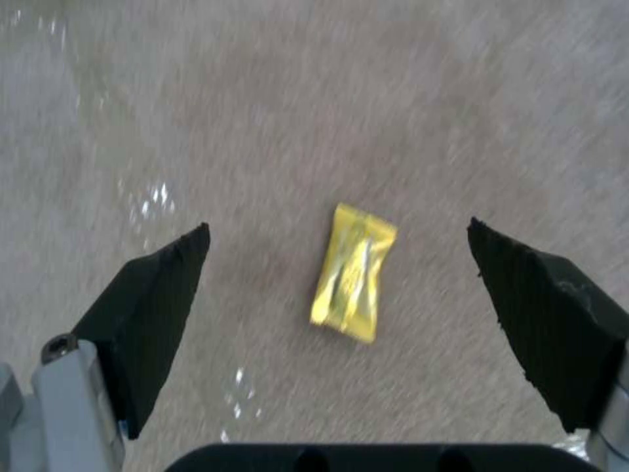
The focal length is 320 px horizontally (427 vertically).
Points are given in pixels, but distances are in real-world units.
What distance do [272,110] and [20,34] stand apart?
246 mm

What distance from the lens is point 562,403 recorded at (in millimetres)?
84

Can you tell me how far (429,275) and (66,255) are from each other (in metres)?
0.326

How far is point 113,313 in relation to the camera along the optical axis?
0.250 ft

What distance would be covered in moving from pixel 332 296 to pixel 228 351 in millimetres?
98

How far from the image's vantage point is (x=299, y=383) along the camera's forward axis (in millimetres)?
277

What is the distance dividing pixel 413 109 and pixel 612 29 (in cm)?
19.5

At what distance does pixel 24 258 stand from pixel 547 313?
1.252ft

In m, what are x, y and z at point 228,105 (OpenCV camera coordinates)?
(-0.078, -0.092, 0.296)

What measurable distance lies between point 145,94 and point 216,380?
209 millimetres

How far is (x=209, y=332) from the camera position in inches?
11.09

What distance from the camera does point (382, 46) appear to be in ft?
0.979

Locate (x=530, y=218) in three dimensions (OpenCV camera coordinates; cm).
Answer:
(19.5, -1.3, 28.4)

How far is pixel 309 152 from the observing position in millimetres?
292

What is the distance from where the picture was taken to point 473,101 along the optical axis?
293 mm

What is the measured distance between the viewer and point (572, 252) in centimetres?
28.1

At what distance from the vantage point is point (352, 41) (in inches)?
11.78

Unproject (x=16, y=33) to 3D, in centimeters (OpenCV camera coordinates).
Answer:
(-28.1, -14.6, 30.4)
